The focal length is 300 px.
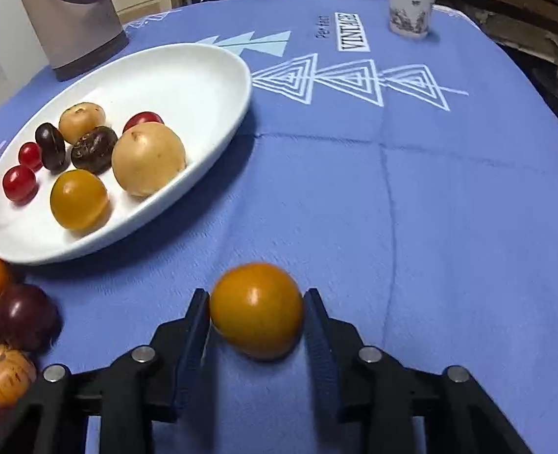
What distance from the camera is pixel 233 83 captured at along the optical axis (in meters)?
0.210

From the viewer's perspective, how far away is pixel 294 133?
20.7cm

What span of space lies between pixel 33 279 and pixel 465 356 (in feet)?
0.866

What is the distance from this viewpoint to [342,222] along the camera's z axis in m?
0.161

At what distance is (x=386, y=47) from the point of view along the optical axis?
0.289 meters

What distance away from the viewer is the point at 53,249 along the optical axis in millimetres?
160

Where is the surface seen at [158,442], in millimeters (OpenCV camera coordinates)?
(-51, 97, 102)

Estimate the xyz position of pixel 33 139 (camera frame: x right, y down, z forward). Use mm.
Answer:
(-257, -92, 229)

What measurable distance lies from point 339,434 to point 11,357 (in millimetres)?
167

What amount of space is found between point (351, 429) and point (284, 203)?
0.123 m

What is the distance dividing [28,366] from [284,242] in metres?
0.161

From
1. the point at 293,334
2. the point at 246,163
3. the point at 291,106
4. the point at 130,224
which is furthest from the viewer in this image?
the point at 291,106

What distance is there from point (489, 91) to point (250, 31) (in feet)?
1.034

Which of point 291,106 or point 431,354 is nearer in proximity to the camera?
point 431,354

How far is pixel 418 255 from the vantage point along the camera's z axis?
0.144 m

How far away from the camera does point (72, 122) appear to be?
0.648ft

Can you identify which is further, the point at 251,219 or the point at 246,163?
the point at 246,163

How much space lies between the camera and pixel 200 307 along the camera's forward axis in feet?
0.347

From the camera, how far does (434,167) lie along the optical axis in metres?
0.177

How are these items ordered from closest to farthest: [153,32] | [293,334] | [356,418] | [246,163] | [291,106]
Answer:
1. [356,418]
2. [293,334]
3. [246,163]
4. [291,106]
5. [153,32]

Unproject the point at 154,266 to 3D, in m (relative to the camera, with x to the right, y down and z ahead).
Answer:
(-0.069, 0.022, 0.156)

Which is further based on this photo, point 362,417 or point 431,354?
point 431,354

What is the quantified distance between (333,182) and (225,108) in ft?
0.320
